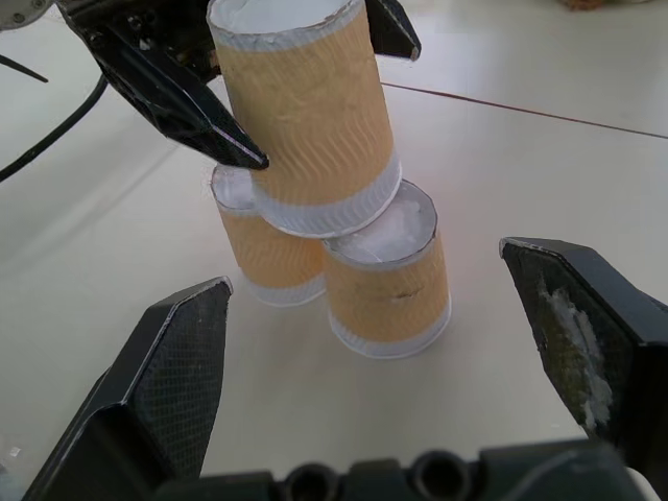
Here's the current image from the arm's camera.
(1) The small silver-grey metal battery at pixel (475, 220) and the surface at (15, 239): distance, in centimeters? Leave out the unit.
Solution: Not in the image.
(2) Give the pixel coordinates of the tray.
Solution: Can't see any tray.
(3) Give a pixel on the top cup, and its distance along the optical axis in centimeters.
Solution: (310, 110), 13.4 cm
